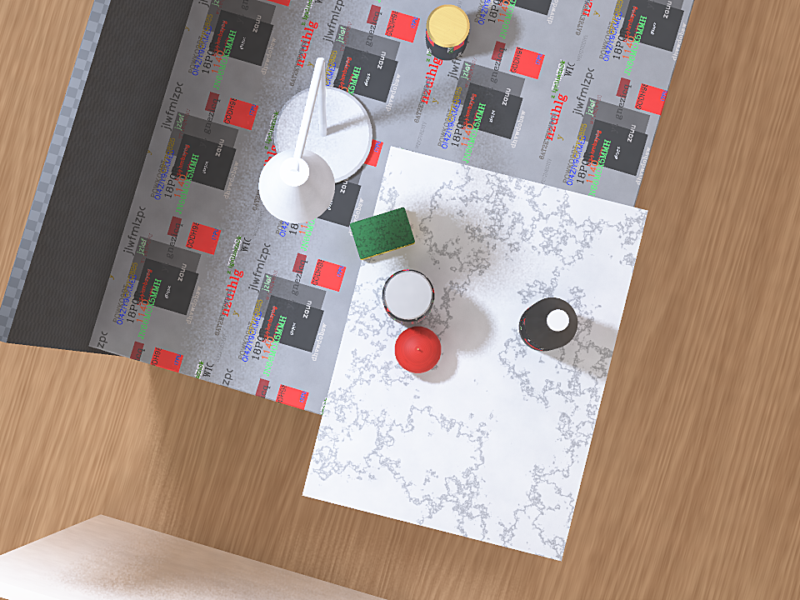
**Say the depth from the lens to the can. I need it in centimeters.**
286 centimetres

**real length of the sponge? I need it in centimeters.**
9 centimetres

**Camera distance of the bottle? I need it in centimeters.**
266 centimetres

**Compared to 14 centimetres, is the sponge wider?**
no

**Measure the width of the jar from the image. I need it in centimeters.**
8 centimetres

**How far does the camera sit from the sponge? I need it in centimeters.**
294 centimetres

